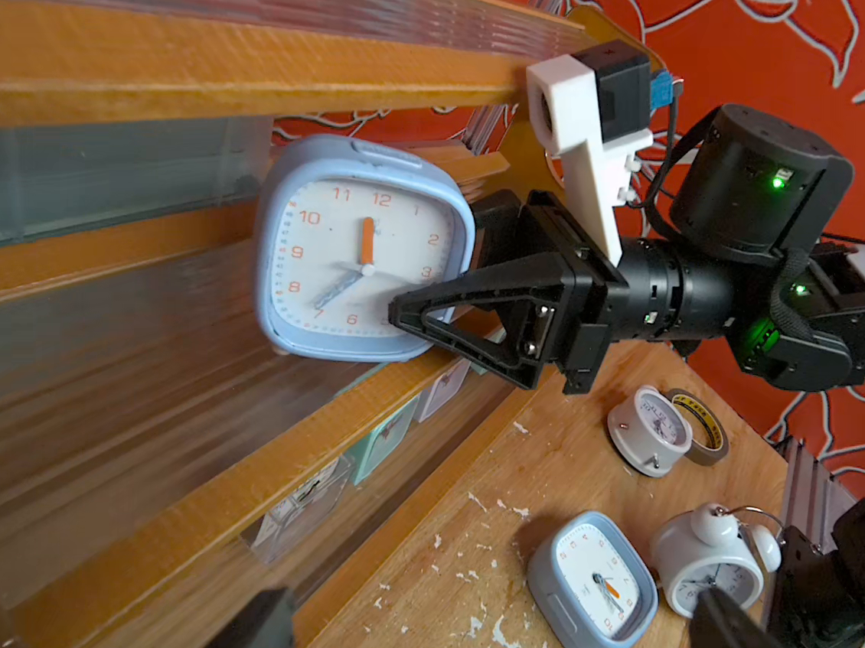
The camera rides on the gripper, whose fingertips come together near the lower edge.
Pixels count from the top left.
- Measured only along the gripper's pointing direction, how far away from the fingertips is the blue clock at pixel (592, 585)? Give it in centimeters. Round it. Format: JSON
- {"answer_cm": 21}
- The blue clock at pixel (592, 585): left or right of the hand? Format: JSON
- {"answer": "right"}
